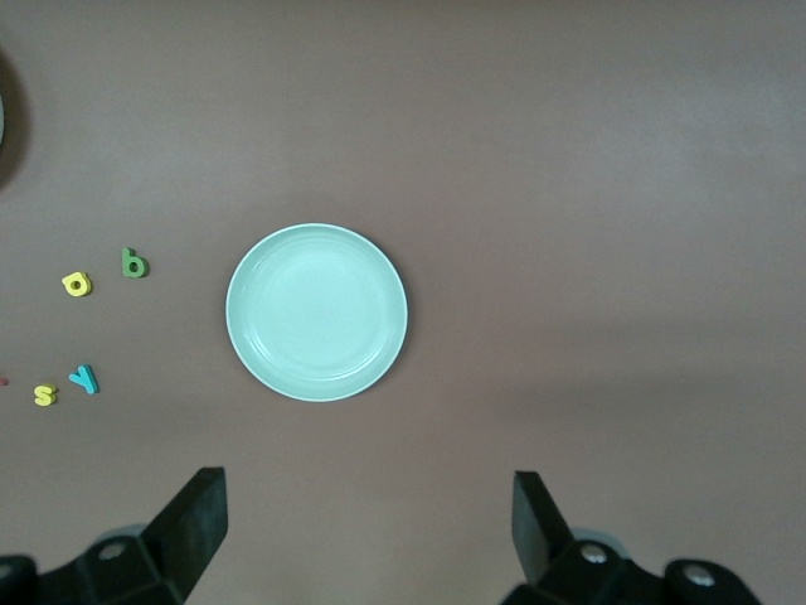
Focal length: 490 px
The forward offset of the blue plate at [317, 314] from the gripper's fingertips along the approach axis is 39.4 cm.
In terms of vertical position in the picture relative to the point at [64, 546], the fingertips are further up.
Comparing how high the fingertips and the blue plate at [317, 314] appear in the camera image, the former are lower.
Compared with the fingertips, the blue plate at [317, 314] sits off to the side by 8.6 cm left.
